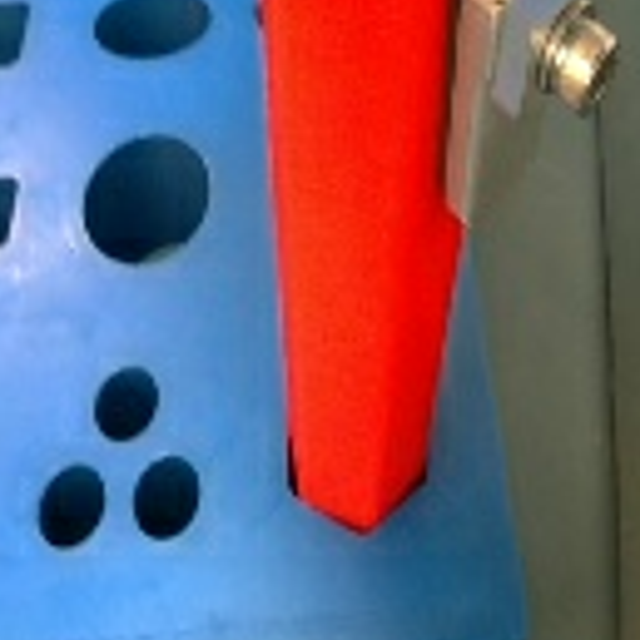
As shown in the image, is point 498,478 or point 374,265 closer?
point 374,265

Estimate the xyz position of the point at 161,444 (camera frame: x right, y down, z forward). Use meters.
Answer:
(-0.045, 0.026, 0.229)

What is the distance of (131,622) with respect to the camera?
20.9cm

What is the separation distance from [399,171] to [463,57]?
1.9cm

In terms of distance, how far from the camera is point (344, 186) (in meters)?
0.132

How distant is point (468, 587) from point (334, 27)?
135 millimetres

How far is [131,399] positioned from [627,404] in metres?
0.168

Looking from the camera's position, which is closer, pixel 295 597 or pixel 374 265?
pixel 374 265

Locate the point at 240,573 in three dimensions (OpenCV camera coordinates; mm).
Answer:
(-21, 50, 213)

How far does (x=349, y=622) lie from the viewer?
20.7 centimetres

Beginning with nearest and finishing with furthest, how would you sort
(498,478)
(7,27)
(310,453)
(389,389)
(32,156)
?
1. (389,389)
2. (310,453)
3. (498,478)
4. (32,156)
5. (7,27)

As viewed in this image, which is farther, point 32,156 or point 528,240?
point 528,240

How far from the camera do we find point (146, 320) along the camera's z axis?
0.246m

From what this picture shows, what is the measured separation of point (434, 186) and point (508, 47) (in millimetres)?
29

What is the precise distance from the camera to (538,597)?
10.09 inches

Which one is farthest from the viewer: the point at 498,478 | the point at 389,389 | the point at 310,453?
the point at 498,478

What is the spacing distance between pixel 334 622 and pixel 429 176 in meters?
0.111

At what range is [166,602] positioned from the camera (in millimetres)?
211

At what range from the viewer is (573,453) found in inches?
10.86

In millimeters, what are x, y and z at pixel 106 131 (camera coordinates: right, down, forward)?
(-76, -51, 278)

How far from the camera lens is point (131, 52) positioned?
31.8cm

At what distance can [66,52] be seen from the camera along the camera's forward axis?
29.5cm
